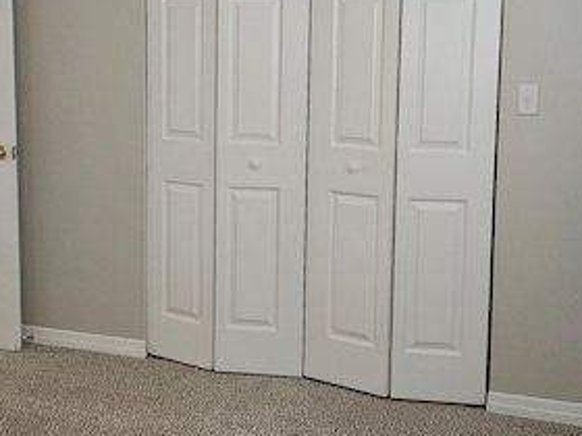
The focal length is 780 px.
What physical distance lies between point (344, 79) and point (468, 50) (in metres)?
0.49

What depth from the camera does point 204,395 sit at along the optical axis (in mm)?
3212

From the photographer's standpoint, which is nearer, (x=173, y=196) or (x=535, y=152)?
(x=535, y=152)

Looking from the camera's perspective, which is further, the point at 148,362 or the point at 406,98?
the point at 148,362

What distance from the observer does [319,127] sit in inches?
125

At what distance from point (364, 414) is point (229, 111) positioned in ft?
4.35

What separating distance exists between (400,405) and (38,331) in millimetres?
1742

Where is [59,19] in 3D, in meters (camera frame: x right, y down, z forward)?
(-1.05, -0.90, 3.41)

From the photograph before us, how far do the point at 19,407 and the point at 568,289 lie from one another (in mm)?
2128

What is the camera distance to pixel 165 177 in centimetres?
343

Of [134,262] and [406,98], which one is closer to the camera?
[406,98]

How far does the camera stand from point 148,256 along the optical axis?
3.52 metres

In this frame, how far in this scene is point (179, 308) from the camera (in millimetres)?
3520

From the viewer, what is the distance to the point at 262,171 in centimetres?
329

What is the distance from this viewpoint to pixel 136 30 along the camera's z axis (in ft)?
10.9

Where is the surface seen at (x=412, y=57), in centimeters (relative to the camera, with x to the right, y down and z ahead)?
(46, -62, 295)

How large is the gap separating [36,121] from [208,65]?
91cm

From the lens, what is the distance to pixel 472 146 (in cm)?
298

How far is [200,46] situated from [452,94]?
1064 millimetres

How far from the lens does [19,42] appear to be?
3.48 m

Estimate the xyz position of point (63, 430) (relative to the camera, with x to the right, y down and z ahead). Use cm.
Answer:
(-83, 77, 287)
